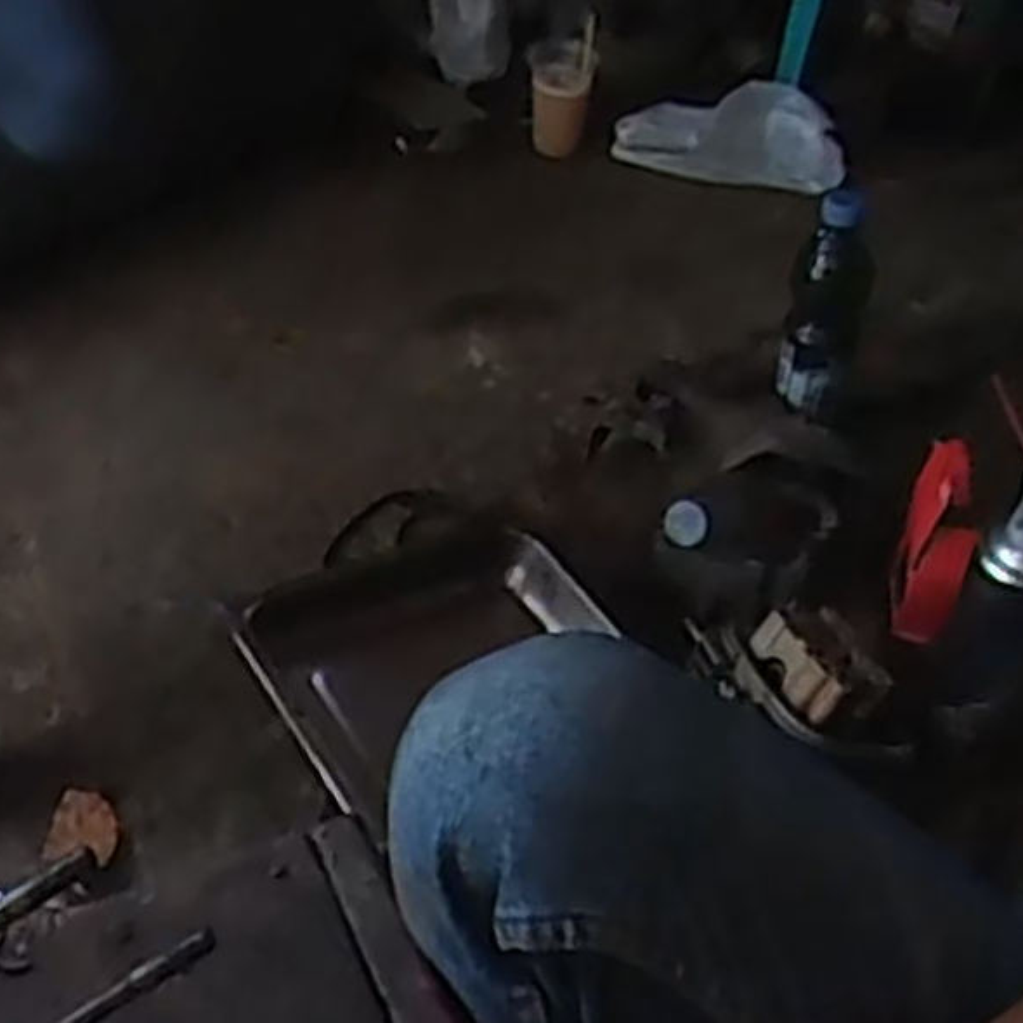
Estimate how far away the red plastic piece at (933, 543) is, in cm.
101.0
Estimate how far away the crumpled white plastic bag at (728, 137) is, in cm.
156.2
